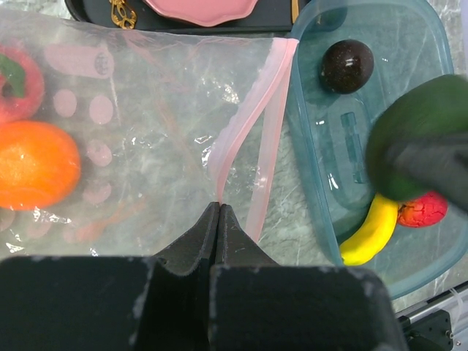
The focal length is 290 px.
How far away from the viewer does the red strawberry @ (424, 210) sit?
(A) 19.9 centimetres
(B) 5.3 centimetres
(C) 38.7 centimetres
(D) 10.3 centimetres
C
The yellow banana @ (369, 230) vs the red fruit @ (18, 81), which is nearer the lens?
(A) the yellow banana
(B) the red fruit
B
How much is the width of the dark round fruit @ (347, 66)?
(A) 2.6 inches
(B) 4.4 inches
A
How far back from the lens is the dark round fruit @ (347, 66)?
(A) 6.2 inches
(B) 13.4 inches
B
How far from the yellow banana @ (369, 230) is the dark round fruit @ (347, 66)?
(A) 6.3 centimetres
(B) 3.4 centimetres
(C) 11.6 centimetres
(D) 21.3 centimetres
D
